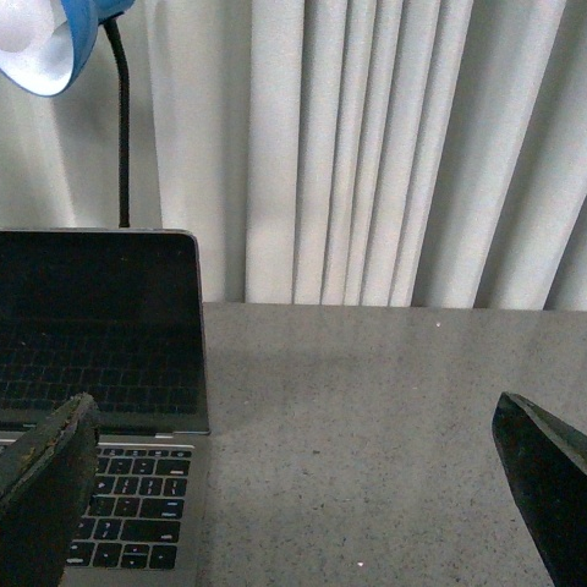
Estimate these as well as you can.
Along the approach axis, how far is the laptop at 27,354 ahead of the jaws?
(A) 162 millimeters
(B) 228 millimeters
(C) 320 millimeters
B
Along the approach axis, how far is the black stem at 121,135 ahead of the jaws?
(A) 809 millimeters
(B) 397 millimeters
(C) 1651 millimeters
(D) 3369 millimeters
B
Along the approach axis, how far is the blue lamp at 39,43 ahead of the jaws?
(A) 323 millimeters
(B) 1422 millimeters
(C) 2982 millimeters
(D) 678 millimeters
A
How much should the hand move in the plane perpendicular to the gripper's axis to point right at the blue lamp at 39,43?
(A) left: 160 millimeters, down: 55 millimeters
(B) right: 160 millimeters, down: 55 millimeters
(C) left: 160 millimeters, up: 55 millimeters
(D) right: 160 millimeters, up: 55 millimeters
C
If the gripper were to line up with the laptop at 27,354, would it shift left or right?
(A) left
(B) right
A
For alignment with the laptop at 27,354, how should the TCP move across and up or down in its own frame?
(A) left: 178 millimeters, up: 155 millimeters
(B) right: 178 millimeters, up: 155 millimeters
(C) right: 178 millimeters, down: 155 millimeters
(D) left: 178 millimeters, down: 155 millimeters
D
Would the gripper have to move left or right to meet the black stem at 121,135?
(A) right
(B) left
B
